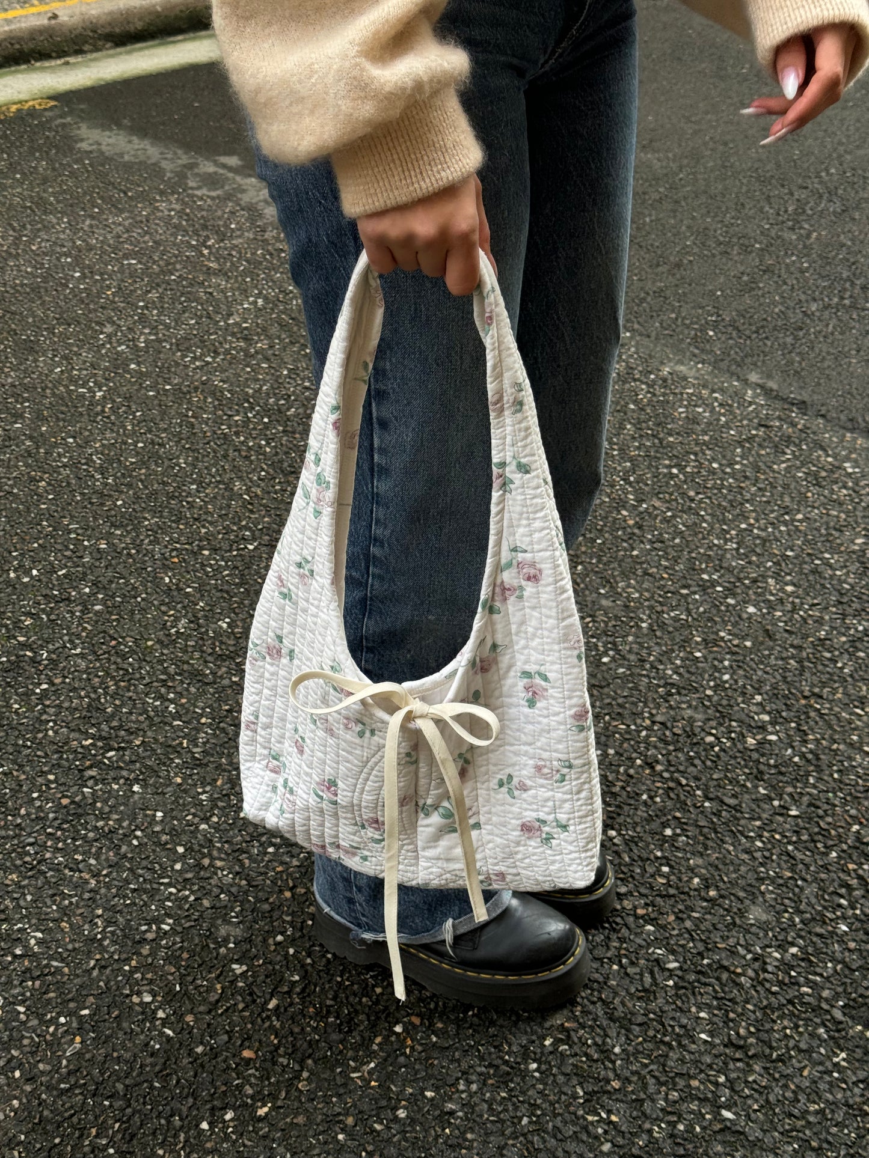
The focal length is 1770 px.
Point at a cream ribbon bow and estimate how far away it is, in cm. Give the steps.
Position in the image: (392, 784)
Edge pixels: (396, 684), (403, 999)
Size in the image = sqrt((403 - 396)^2 + (999 - 684)^2) = 315 px
True size ≈ 25.5 cm
Distance from the camera = focal length * true size / size in the image = 1770 * 25.5 / 315 = 143.3 cm
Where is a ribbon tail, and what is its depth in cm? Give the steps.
Position in the image: (393, 850)
Edge pixels: (393, 716), (400, 1000)
Size in the image = sqrt((400 - 393)^2 + (1000 - 716)^2) = 284 px
True size ≈ 23.9 cm
Distance from the camera = focal length * true size / size in the image = 1770 * 23.9 / 284 = 149.0 cm
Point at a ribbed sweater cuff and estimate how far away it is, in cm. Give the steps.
Position in the image: (408, 157)
Edge pixels: (341, 193), (468, 124)
Size in the image = sqrt((468 - 341)^2 + (193 - 124)^2) = 145 px
True size ≈ 10.2 cm
Distance from the camera = focal length * true size / size in the image = 1770 * 10.2 / 145 = 124.5 cm
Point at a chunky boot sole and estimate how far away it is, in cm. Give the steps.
Position in the image: (462, 975)
Edge pixels: (319, 940), (578, 989)
Size in the image = sqrt((578 - 319)^2 + (989 - 940)^2) = 264 px
True size ≈ 24.9 cm
Distance from the camera = focal length * true size / size in the image = 1770 * 24.9 / 264 = 166.9 cm
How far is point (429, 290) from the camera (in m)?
1.35
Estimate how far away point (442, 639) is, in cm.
147.7
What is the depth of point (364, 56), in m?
1.21
